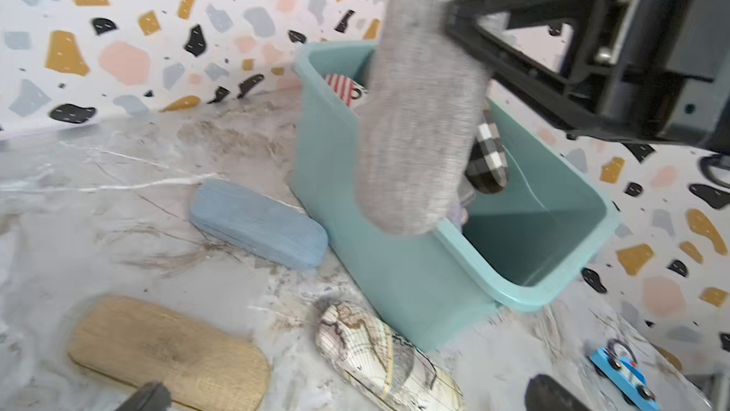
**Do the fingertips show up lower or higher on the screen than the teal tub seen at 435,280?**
lower

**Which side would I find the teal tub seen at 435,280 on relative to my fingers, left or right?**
right

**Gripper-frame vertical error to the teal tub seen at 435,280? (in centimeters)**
11.8 down

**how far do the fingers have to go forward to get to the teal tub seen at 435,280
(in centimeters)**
18.5

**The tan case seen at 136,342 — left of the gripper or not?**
yes

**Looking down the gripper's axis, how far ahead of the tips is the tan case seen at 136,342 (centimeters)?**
14.8

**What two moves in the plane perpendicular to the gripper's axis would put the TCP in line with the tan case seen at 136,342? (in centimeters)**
16.7 left and 14.5 down

